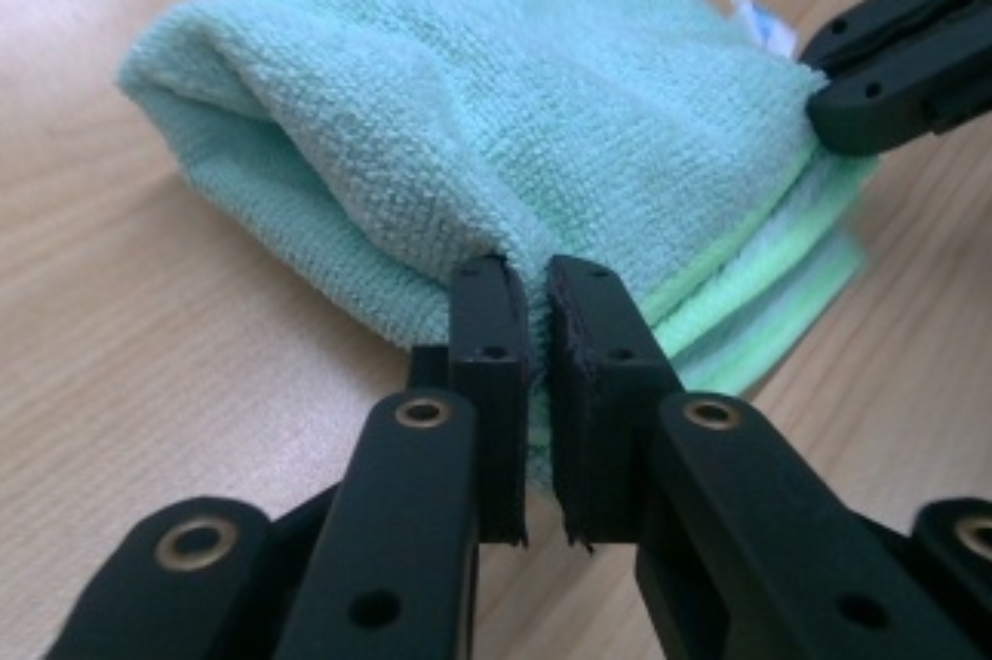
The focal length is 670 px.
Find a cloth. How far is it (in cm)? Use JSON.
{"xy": [428, 112], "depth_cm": 10.9}
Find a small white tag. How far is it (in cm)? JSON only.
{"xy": [760, 19], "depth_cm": 20.2}
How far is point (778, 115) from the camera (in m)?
0.139
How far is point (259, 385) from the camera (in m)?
0.132
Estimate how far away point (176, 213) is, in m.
0.146
